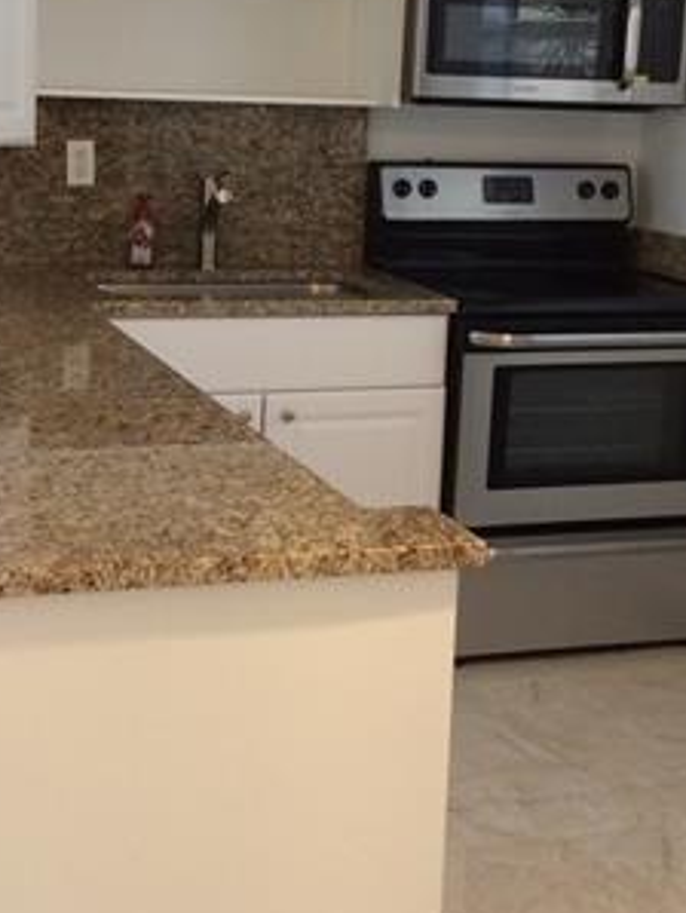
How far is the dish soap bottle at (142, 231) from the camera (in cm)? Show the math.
Opposite edges: (141, 193), (141, 270)
Actual size ~ 19.7 cm
Apparent size = 270 - 193 = 77 px
Focal length ~ 1690 px
Distance from the camera = focal length * actual size / apparent size = 1690 * 19.7 / 77 = 432.4 cm
